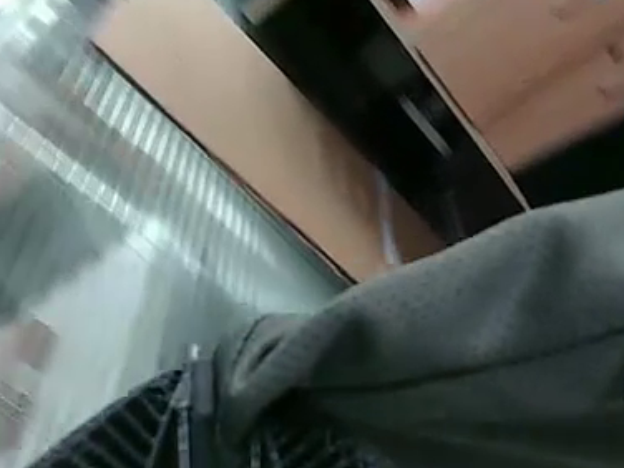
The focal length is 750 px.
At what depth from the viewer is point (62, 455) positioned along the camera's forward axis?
0.316 ft

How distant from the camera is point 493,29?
4.862 ft

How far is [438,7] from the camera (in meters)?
1.472

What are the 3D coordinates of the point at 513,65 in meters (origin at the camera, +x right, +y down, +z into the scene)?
(0.388, -0.326, 1.522)

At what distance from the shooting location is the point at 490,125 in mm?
1606

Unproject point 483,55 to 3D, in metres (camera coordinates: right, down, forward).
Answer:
(0.330, -0.345, 1.513)

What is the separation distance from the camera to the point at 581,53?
1.499 meters

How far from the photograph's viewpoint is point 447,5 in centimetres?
145.9

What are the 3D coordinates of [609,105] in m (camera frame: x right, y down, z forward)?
(0.583, -0.252, 1.561)

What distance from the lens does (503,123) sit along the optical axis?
160.0 cm

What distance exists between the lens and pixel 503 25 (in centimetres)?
147.6

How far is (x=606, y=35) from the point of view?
147.4 cm
